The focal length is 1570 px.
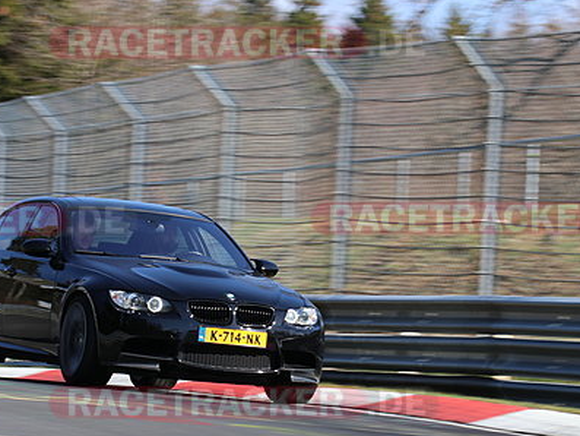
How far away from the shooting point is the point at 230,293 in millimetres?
11622

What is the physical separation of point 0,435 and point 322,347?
13.8 feet

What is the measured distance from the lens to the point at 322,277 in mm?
14839

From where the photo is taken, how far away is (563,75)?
41.5 feet

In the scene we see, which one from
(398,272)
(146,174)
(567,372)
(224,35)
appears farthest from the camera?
(224,35)

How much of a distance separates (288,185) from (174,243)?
2.58 meters

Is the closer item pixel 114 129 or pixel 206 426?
pixel 206 426

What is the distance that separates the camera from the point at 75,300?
1184cm

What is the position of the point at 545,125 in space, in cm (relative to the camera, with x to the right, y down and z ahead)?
(208, -75, 1287)

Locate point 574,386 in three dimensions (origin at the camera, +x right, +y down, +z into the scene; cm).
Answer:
(215, 128, 1190)

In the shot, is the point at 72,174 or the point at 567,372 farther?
the point at 72,174

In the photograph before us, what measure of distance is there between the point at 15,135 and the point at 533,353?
8.84m

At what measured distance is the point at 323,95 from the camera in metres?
14.7

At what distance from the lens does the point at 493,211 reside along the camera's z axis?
13.0 metres

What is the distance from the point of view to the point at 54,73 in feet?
124

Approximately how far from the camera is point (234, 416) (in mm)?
10153

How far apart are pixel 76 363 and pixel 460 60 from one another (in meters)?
4.21

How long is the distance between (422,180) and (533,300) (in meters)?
1.72

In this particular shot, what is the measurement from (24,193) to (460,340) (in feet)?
25.5

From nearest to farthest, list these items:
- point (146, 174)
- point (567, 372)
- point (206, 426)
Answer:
point (206, 426) < point (567, 372) < point (146, 174)

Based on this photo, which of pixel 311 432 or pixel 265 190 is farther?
pixel 265 190

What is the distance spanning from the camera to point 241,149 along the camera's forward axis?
15.6 meters

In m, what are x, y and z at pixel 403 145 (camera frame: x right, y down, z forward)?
(1.00, -0.64, 13.85)
